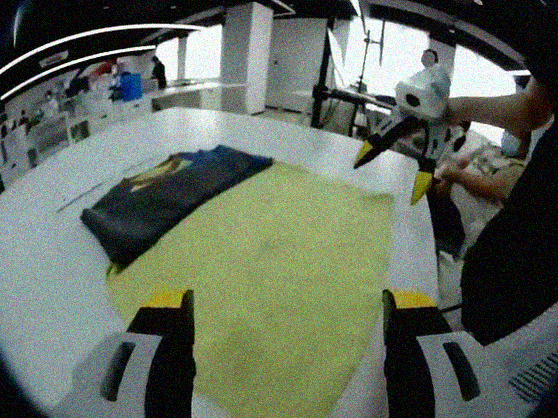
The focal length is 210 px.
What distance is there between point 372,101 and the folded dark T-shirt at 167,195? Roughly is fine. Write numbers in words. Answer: Seventy-two centimetres.
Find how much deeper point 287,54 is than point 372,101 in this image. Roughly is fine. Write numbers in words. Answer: Three hundred thirty-two centimetres.
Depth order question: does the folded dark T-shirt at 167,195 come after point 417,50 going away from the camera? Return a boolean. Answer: False
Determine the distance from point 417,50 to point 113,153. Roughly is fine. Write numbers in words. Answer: Four hundred seventy-eight centimetres.
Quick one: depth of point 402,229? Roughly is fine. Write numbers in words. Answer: Twenty-seven centimetres.
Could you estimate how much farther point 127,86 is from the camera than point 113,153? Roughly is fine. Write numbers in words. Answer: One hundred eighteen centimetres.
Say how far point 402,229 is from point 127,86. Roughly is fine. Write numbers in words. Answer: Two hundred seventy-five centimetres.
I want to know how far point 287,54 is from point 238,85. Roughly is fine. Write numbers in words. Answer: One hundred seventy-five centimetres.
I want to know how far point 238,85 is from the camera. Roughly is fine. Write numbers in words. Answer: Three hundred thirty-five centimetres.
